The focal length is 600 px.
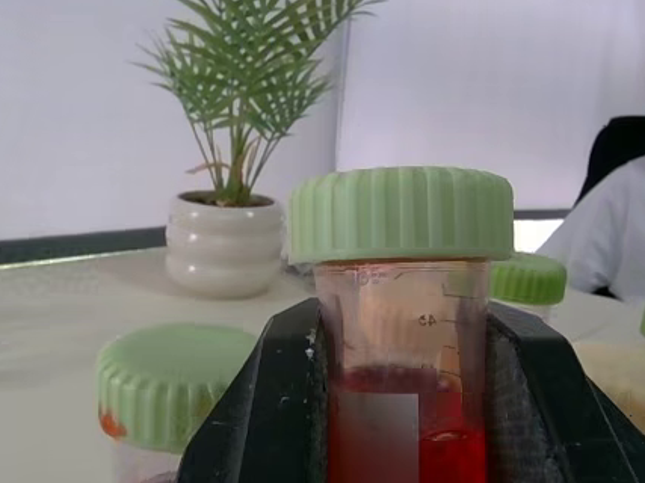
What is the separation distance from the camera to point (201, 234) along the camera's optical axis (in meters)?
0.49

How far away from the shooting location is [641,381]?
0.13m

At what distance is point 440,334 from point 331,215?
2.2 centimetres

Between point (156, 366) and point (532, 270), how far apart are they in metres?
0.14

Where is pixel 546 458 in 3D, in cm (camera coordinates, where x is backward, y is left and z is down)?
(-6.1, -2.3, 2.3)

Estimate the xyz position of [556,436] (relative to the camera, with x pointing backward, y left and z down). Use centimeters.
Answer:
(-6.1, -2.5, 2.1)

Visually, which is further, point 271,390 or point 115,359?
point 115,359

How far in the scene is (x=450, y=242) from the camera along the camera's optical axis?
7.5cm

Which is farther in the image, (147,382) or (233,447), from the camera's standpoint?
(147,382)

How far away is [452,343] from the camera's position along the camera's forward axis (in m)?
0.08

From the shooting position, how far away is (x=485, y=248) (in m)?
0.08

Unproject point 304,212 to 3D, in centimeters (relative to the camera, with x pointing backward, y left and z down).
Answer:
(-8.3, 0.2, -0.4)

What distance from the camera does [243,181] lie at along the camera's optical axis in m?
0.54

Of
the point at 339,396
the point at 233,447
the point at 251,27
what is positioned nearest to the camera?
the point at 233,447

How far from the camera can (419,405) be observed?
79 millimetres

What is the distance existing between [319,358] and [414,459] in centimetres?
1.9

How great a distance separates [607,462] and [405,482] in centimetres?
2.8

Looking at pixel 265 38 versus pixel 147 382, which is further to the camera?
pixel 265 38

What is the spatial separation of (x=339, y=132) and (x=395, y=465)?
101.1cm

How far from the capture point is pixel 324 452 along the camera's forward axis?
0.08 meters

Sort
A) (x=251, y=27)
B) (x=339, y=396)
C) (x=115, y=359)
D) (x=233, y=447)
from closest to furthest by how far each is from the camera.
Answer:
(x=233, y=447), (x=339, y=396), (x=115, y=359), (x=251, y=27)

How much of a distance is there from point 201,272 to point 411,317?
0.43m

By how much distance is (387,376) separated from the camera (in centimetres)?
8.0
